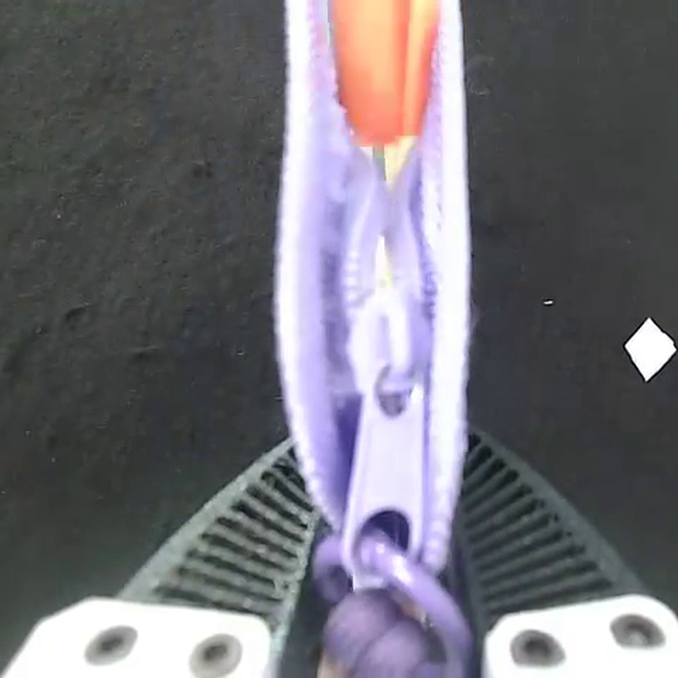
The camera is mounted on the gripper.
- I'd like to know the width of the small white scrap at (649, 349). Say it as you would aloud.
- one inch
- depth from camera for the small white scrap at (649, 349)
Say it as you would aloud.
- twelve inches
